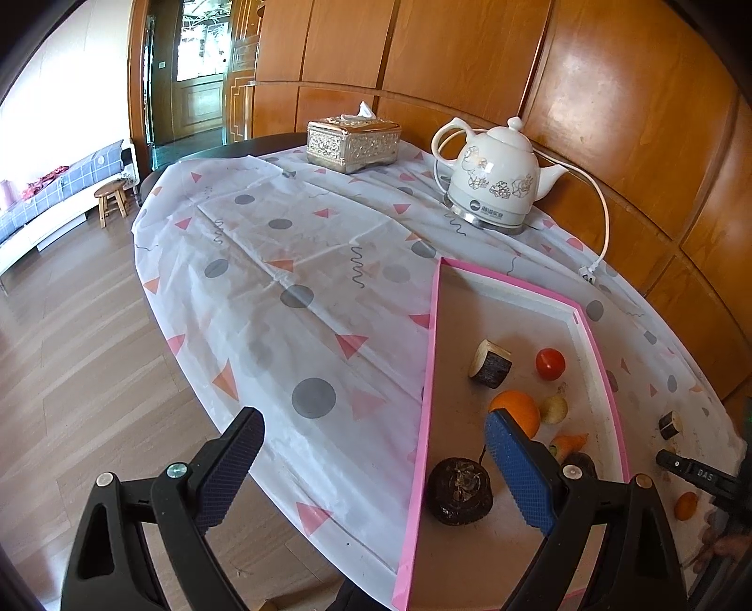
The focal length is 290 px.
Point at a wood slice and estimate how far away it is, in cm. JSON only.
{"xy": [490, 363], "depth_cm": 20.3}
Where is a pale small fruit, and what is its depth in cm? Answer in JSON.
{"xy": [555, 408], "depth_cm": 19.3}
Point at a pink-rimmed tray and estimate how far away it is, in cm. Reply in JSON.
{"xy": [577, 350], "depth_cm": 26.9}
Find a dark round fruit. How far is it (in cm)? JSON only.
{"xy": [459, 484], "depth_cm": 14.6}
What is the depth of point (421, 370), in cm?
22.8
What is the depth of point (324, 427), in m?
0.18
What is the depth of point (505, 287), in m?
0.29
